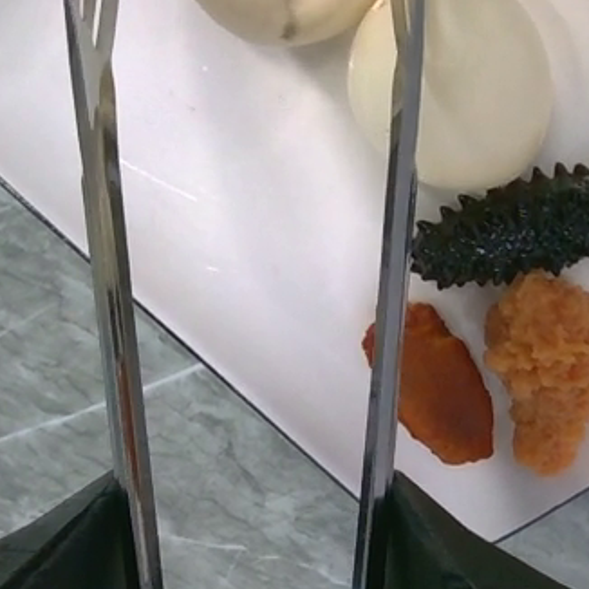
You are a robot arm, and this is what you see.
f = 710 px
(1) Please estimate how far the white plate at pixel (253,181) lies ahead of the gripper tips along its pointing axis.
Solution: 11 centimeters.
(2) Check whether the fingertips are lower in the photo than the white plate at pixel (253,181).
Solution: Yes.
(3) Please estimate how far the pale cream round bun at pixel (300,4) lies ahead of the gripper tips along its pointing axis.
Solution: 11 centimeters.
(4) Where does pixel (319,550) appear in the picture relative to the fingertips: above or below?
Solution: Below.
